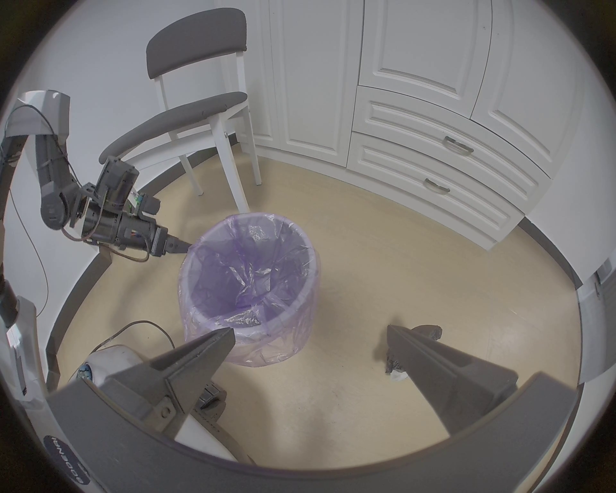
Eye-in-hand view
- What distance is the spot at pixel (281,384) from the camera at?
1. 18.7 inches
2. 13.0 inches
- 2
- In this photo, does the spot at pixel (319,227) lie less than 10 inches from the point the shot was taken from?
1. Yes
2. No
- 2
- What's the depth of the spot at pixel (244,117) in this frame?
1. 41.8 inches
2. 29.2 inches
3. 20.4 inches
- 3
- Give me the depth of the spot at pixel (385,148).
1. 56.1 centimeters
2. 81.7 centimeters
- 1
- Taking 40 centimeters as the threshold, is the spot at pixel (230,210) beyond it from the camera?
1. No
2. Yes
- 2
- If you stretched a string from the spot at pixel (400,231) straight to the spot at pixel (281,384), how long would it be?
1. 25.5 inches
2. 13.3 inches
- 1
